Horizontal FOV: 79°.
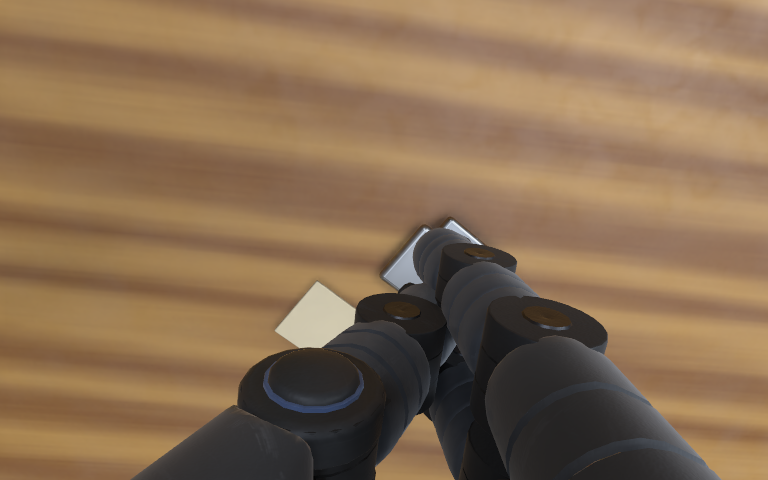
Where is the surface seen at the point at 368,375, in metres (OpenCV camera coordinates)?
(-0.003, 0.026, 0.091)

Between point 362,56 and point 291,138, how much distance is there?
67mm

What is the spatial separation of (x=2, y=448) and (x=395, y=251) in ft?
1.103

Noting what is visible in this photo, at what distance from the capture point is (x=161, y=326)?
13.17 inches

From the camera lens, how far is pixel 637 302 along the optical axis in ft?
1.142

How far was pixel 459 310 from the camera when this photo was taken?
0.112 meters

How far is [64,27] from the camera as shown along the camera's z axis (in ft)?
0.901

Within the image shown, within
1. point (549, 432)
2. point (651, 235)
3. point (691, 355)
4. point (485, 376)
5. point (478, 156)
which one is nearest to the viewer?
point (549, 432)

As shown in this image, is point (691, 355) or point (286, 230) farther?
point (691, 355)

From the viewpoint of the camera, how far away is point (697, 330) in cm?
35.8

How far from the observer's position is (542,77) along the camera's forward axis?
0.297 meters

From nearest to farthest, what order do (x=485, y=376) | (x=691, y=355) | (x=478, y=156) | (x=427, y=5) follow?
(x=485, y=376) → (x=427, y=5) → (x=478, y=156) → (x=691, y=355)

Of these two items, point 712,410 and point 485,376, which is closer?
point 485,376

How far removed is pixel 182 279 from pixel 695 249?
1.193ft

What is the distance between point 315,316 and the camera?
1.099 ft

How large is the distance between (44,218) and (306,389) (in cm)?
31.1

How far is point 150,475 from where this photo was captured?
0.063 meters

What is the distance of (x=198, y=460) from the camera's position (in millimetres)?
65

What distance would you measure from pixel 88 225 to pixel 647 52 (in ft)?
1.236

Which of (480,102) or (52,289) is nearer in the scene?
(480,102)

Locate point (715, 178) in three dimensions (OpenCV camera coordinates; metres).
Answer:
(0.227, -0.042, 0.322)

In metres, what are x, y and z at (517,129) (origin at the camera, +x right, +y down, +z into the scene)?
(0.087, -0.072, 0.306)

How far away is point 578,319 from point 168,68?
28.1 cm
